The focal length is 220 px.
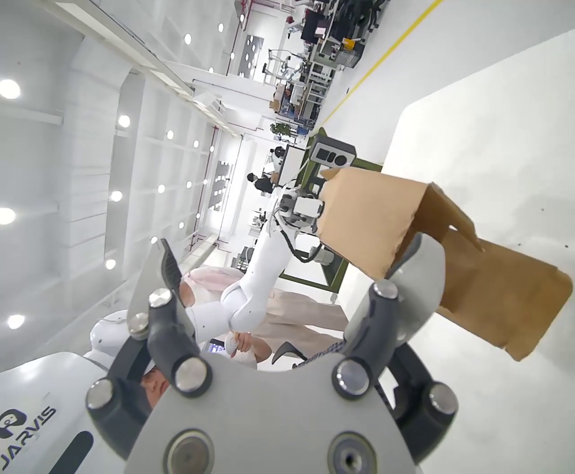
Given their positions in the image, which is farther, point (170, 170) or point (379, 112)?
point (170, 170)

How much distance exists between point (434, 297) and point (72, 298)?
17.307 feet

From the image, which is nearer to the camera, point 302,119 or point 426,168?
point 426,168

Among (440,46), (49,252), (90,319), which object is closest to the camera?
(440,46)

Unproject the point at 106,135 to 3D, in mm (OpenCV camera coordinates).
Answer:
(-3237, -1732, 3795)

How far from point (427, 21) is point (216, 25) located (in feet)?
20.15

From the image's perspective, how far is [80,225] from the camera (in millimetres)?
3585

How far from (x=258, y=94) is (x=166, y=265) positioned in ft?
19.01

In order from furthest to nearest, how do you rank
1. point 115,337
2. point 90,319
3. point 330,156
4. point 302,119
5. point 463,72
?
point 302,119 > point 90,319 > point 463,72 > point 115,337 > point 330,156

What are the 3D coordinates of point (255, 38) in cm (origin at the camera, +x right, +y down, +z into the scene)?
(-70.5, -544.9, 582.4)

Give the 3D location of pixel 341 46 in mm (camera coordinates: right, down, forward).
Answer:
(875, -2610, 2892)

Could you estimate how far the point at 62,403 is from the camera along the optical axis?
0.23m

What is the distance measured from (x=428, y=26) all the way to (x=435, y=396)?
234.2 cm

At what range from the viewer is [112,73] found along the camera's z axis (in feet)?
11.84

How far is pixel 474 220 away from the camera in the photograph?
29.2cm

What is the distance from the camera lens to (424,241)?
89 mm

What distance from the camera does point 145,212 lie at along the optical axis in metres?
4.96

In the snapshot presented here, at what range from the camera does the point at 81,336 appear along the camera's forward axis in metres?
3.63

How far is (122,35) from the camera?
308.7 centimetres

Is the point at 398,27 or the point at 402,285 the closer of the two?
the point at 402,285

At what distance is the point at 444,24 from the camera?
1250mm

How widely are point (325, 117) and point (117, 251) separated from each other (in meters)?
5.23

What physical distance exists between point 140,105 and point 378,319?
563.0cm
